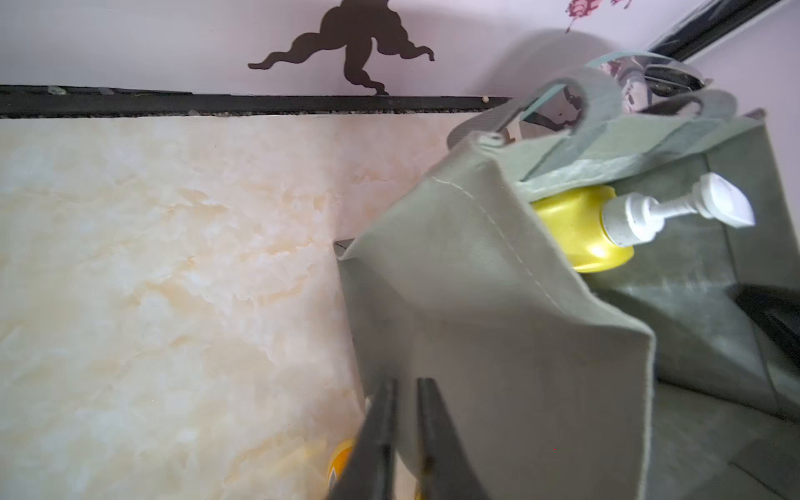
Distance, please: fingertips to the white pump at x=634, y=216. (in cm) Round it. about 21 centimetres
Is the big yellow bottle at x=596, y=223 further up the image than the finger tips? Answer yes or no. yes
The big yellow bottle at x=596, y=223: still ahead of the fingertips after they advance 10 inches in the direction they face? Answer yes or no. no
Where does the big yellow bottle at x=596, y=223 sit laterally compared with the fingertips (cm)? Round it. right 15 centimetres
